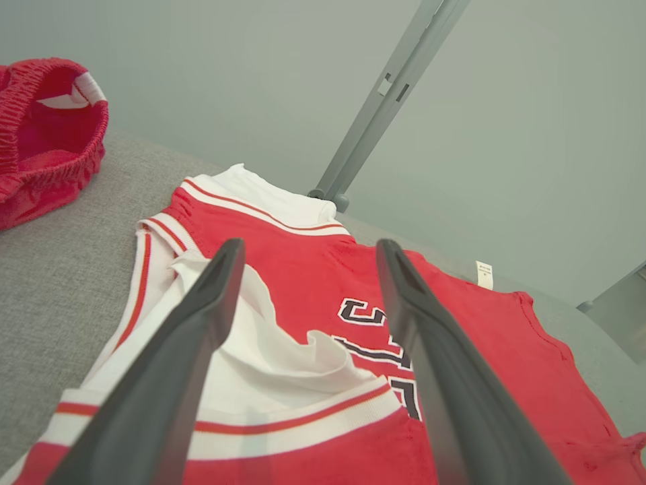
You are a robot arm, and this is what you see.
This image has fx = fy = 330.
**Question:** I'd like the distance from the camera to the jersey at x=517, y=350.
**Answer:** The camera is 33.1 cm from the jersey at x=517, y=350.

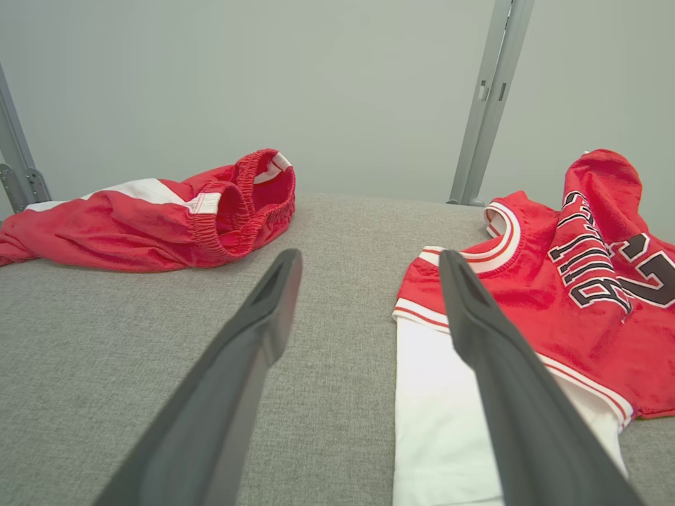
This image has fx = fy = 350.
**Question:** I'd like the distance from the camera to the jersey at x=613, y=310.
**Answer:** The camera is 24.0 cm from the jersey at x=613, y=310.

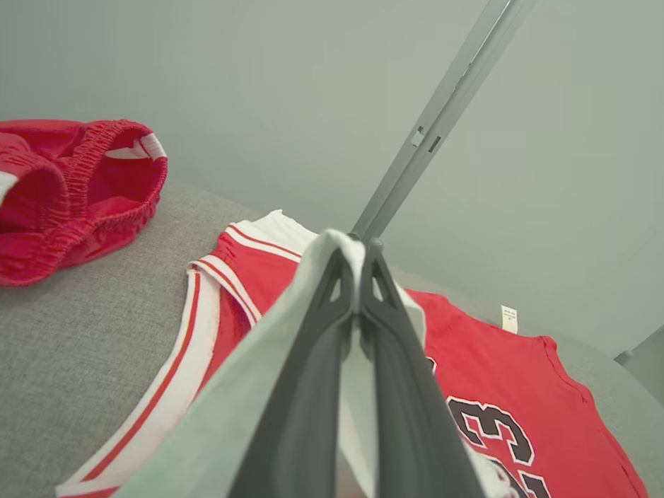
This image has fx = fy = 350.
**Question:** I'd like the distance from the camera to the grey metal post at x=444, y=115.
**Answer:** The camera is 64.3 cm from the grey metal post at x=444, y=115.

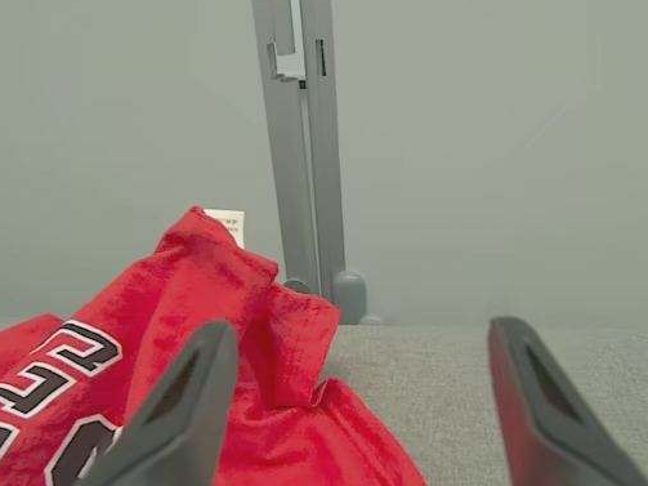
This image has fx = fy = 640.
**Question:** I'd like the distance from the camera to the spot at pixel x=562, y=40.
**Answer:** The camera is 61.5 cm from the spot at pixel x=562, y=40.

